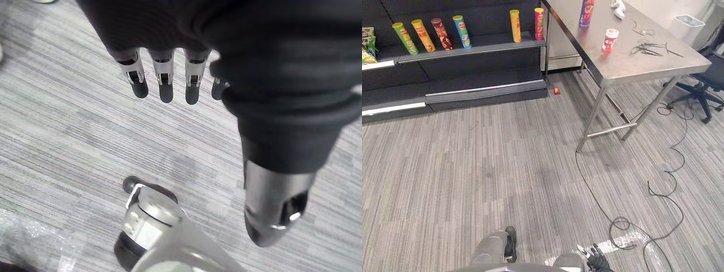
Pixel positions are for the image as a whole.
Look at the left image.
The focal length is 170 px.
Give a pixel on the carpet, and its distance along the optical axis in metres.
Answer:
[68,141], 0.543 metres

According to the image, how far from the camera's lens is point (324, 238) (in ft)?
2.257

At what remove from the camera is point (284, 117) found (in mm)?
61

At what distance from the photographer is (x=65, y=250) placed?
51.3cm

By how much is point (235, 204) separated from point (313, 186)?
0.343 m

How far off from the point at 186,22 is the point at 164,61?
6.2 centimetres

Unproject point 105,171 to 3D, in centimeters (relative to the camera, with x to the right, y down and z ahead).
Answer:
(-26.1, 9.6, 55.6)

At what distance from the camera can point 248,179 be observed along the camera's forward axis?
0.293 feet

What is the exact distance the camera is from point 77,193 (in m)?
0.534

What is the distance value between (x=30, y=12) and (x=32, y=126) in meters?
0.382

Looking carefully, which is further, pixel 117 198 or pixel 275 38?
pixel 117 198

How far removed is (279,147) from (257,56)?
0.036m

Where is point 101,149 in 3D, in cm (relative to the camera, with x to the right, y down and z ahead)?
(-27.5, 2.6, 56.0)

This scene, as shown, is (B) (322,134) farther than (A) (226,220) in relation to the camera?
No

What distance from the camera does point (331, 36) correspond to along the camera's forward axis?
0.046 metres

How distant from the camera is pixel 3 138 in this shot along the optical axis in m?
0.511

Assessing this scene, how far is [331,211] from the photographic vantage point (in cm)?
70.4

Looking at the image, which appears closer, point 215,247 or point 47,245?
point 215,247
